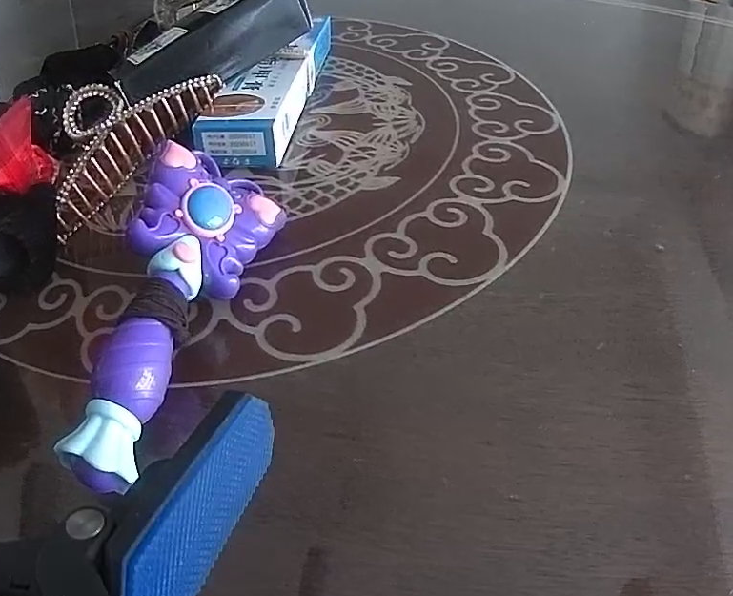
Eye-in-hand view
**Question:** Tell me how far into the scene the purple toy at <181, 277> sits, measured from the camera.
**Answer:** 7.4 in

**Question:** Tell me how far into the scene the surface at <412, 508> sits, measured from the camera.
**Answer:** 5.8 in

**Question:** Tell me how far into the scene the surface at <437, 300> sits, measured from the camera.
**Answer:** 7.8 in

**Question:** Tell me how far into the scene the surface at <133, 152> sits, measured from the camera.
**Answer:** 9.5 in

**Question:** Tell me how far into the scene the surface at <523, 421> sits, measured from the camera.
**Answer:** 6.4 in

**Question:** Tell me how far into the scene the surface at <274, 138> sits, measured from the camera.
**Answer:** 9.8 in

